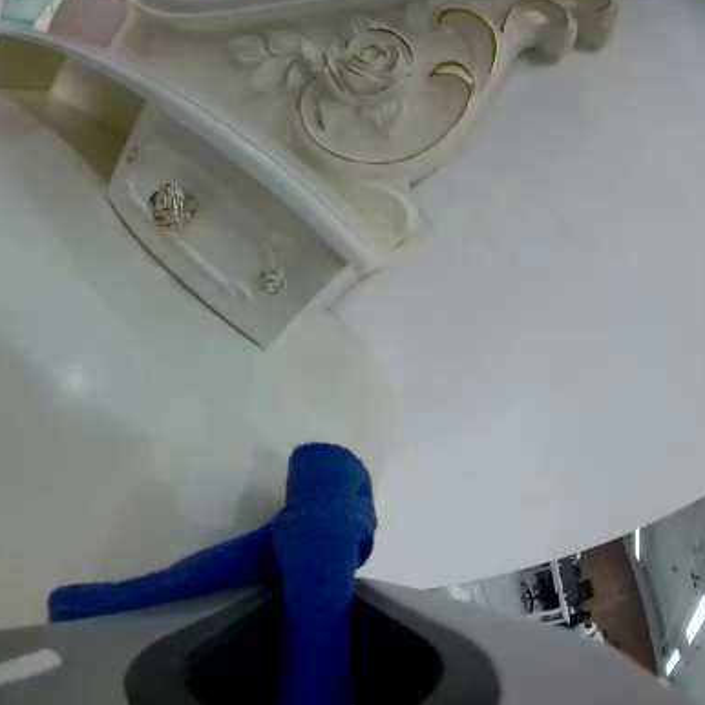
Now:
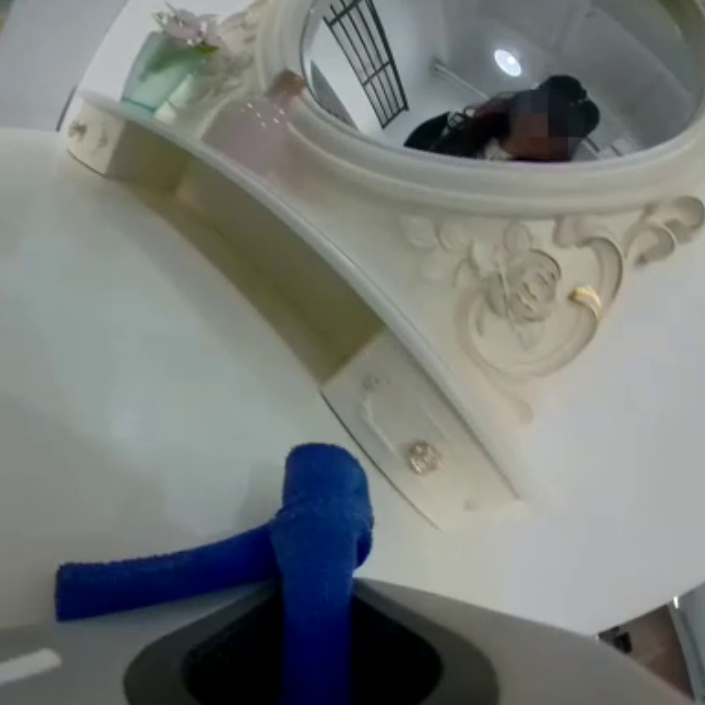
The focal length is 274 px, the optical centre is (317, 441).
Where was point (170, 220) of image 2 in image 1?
[32, 109]
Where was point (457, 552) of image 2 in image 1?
[285, 380]
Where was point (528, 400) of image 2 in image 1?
[392, 192]
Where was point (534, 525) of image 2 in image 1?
[441, 385]
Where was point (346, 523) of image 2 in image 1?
on the gripper
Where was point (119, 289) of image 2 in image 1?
out of view
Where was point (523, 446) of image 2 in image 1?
[399, 259]
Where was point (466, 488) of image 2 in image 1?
[239, 243]
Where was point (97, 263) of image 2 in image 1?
out of view
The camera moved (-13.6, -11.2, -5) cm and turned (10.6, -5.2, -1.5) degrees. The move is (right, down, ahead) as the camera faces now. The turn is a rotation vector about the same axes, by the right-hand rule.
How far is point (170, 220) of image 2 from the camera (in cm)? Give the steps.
Same point in image 1: (32, 109)
Lens distortion: too large to triangulate
Depth by eye ≈ 23.2 cm
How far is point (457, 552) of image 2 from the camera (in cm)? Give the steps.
Same point in image 1: (285, 380)
Lens distortion: too large to triangulate
Depth by eye ≈ 23.4 cm
